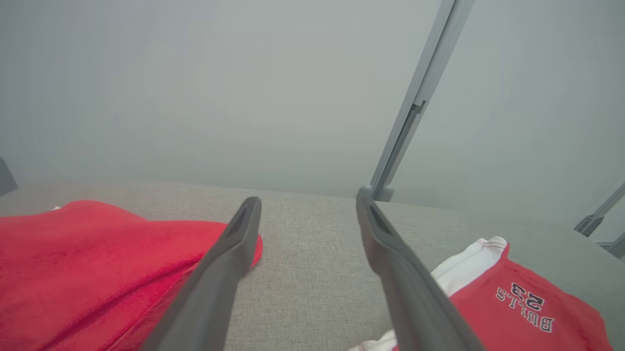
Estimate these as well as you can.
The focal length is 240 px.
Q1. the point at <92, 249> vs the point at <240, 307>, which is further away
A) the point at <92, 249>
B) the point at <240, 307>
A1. B

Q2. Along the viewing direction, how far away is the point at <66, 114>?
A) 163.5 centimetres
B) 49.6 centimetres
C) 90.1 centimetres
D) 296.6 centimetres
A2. B

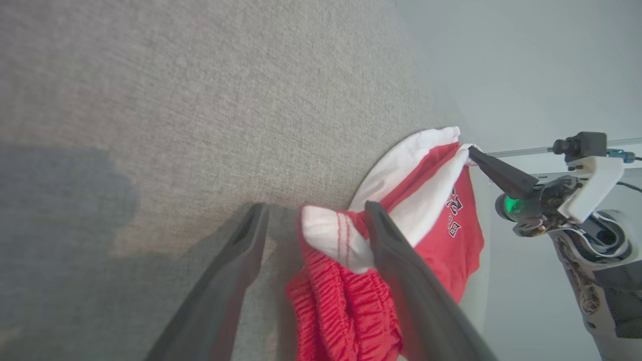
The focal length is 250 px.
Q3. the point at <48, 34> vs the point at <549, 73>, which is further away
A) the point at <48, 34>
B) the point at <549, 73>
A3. B

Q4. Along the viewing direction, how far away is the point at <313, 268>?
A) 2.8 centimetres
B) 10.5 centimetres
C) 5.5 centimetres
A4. B

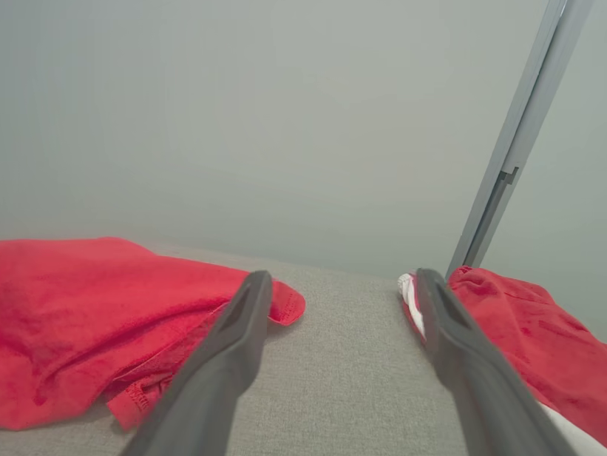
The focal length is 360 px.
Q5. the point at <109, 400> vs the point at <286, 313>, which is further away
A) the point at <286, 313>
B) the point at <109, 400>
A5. A

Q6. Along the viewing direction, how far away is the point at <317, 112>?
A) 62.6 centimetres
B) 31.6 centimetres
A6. A

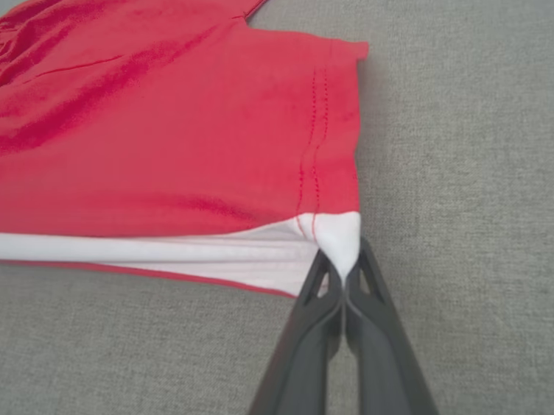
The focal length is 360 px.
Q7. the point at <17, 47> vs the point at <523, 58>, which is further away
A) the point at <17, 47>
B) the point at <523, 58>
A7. A

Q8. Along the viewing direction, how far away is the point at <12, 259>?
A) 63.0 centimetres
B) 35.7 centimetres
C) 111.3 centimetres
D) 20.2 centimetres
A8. D

